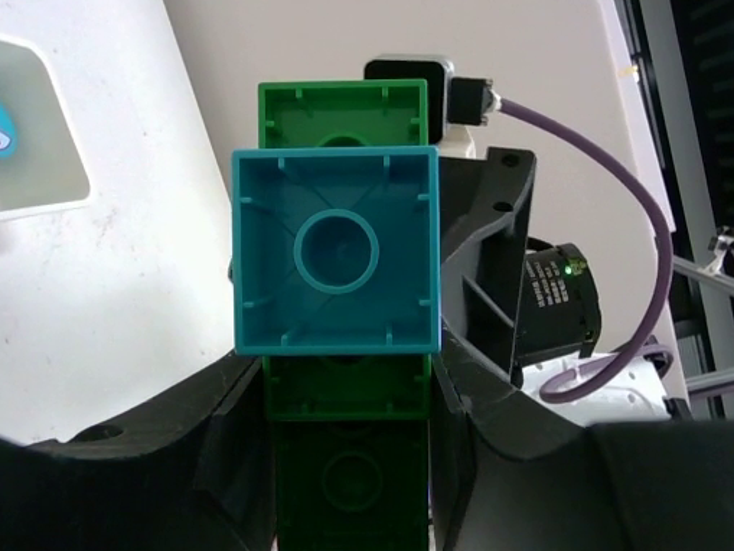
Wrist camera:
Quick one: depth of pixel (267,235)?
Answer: 9.7 cm
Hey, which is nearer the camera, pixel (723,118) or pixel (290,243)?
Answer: pixel (290,243)
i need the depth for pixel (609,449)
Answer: 3.6 cm
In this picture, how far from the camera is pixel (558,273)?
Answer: 29.2 cm
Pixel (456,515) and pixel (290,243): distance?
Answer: 5.1 cm
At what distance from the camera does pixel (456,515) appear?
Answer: 8.2 cm
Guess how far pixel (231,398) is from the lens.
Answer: 9.0 cm
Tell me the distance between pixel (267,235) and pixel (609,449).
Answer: 7.2 cm
